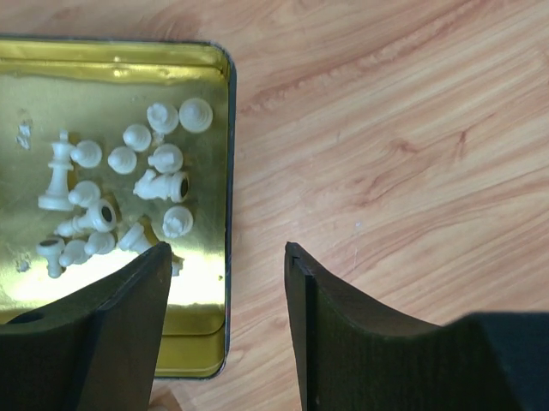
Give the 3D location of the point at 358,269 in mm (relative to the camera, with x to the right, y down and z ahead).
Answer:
(55, 42, 250)

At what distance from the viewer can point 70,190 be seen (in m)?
0.207

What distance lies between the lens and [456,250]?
25.8 cm

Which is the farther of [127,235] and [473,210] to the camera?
[473,210]

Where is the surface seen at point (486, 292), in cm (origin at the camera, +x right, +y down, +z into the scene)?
(14.5, 6.0, 26.5)

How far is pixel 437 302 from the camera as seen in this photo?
0.855 ft

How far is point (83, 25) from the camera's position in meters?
0.207

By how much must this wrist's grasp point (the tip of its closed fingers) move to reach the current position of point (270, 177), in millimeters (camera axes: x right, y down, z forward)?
(16, -36, 86)

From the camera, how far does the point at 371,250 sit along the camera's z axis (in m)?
0.249

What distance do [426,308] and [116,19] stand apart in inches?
10.70

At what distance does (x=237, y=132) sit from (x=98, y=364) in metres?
0.177

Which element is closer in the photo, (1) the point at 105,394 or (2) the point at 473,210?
(1) the point at 105,394

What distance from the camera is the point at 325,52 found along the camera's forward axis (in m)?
0.229

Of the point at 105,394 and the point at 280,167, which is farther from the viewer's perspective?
the point at 280,167

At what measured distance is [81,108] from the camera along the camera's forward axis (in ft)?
0.683

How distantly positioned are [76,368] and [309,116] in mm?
199

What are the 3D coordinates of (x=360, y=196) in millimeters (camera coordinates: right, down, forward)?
(55, -6, 243)

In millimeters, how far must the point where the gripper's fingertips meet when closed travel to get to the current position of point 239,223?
87

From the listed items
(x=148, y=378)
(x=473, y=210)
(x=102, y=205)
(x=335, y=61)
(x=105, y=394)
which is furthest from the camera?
(x=473, y=210)

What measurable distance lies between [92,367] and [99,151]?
0.172m

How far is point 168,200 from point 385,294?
0.156 m

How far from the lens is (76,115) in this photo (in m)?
0.208

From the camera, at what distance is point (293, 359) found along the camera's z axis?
0.823ft

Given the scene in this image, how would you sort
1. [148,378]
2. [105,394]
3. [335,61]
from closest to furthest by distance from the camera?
1. [105,394]
2. [148,378]
3. [335,61]

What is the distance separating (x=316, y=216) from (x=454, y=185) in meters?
0.094

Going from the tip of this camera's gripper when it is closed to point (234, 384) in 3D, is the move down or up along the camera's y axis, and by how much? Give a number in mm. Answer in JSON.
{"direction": "down", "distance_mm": 103}

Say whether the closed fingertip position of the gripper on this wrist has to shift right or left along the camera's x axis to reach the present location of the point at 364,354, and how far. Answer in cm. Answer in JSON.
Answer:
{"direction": "right", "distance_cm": 3.2}
